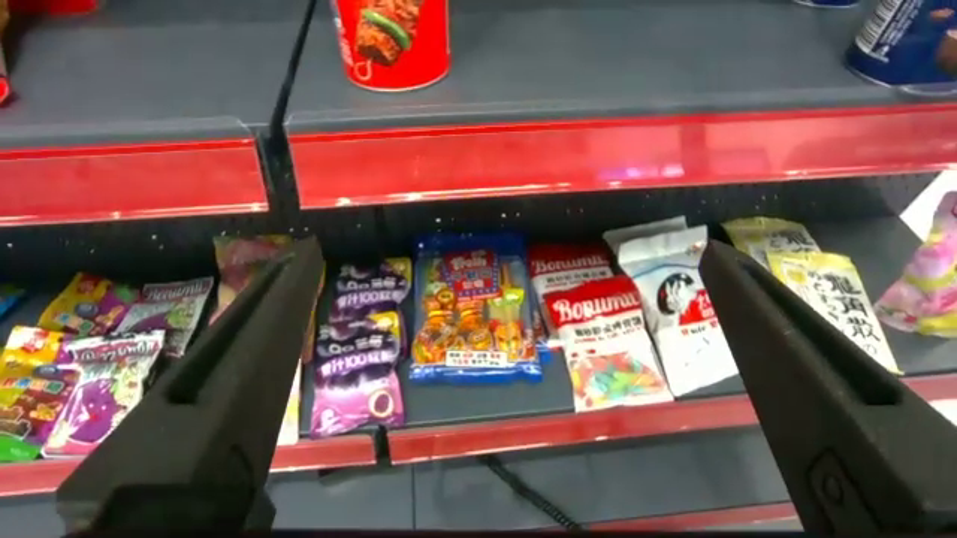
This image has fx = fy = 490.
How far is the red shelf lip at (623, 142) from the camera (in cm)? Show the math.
Actual span ~ 4.6 cm
Opposite edges: (622, 118), (626, 186)
Apparent span = sqrt((626 - 622)**2 + (186 - 118)**2) = 68 px
Distance from the camera = focal length * actual span / apparent span = 490 * 4.6 / 68 = 33.1 cm
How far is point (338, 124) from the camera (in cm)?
29.5
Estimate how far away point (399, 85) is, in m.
0.312
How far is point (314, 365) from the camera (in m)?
0.602
